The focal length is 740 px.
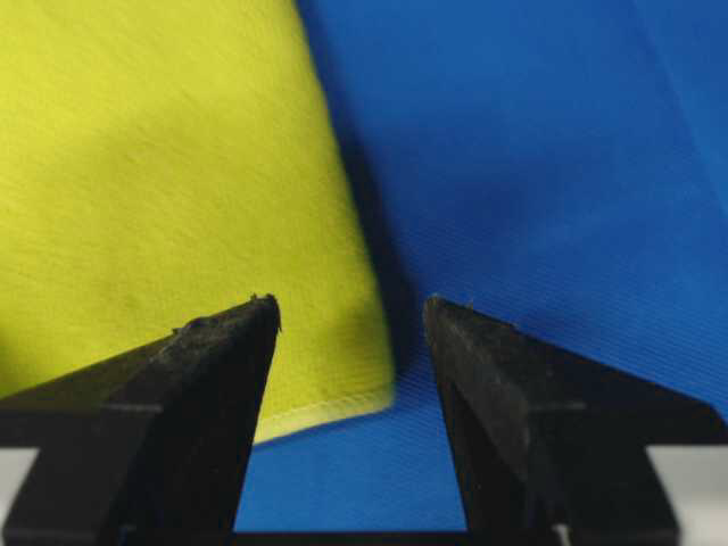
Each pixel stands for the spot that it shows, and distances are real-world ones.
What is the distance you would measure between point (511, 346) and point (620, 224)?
0.118 m

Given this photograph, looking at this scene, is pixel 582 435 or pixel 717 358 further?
pixel 717 358

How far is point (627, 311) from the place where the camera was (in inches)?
8.42

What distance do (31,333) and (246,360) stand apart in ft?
0.367

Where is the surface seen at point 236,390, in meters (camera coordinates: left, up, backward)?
(0.020, -0.017, -0.118)

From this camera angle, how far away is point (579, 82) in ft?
0.734

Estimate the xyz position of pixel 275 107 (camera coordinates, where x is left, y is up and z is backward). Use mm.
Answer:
(24, 51, -214)

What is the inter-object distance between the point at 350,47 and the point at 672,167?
0.339ft

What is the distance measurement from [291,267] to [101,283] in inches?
2.13

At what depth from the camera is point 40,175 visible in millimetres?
213

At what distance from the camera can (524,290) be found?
21.6cm

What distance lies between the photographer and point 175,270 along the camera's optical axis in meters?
0.208

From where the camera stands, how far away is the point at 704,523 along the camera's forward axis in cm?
7.9

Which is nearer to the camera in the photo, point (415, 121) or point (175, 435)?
point (175, 435)

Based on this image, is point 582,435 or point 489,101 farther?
point 489,101

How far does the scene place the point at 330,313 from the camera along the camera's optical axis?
20.3cm

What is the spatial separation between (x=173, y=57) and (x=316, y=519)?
0.140 metres

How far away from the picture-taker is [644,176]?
0.718ft

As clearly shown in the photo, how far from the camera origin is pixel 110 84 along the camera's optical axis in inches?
8.52

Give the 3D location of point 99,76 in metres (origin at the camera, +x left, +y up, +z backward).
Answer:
(0.076, 0.061, -0.217)

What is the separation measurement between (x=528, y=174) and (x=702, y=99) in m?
0.057
